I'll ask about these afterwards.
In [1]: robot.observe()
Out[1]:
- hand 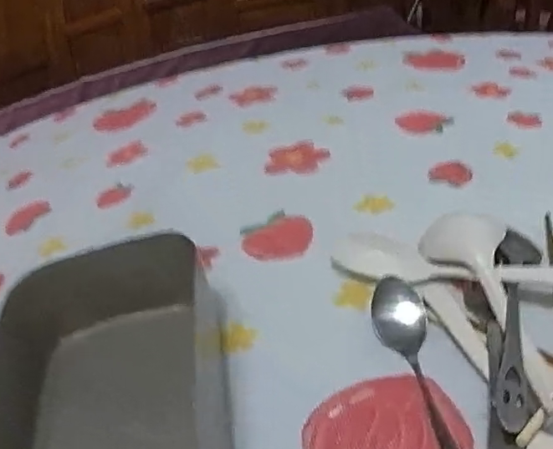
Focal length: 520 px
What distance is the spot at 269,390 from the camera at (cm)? Approximately 25.0 centimetres.
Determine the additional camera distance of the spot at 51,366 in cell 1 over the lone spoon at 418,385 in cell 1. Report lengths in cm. Approximately 5.6 centimetres.
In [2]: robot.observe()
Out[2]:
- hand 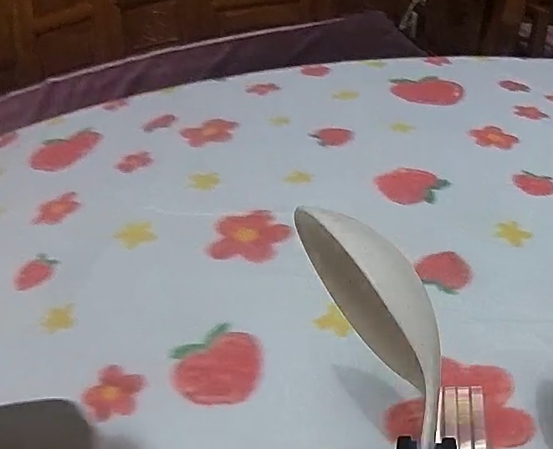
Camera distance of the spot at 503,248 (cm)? Approximately 30.9 centimetres.
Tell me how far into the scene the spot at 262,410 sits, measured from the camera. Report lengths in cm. Approximately 23.8 centimetres.
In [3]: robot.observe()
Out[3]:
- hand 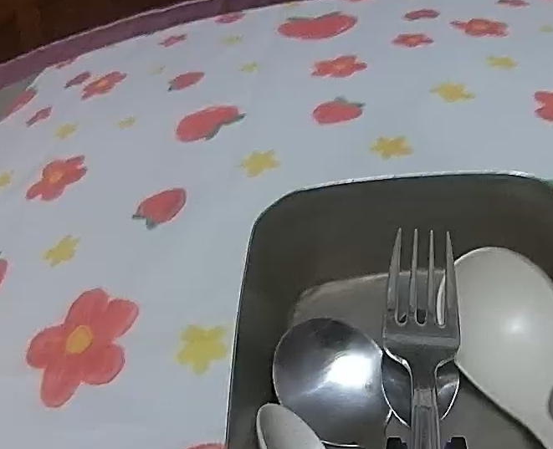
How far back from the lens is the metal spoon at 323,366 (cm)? Approximately 17.2 centimetres.
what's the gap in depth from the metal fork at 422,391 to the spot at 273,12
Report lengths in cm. Approximately 43.0 centimetres.
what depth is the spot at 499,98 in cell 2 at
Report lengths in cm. Approximately 50.2 centimetres.
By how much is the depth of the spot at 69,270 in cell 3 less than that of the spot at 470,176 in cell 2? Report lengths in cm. 8.3 centimetres.
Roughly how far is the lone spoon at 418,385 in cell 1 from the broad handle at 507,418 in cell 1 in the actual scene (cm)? Approximately 5.1 centimetres.
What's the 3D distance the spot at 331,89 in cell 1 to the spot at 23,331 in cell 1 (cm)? Approximately 40.2 centimetres.
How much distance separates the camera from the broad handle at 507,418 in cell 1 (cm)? Approximately 19.4 centimetres.
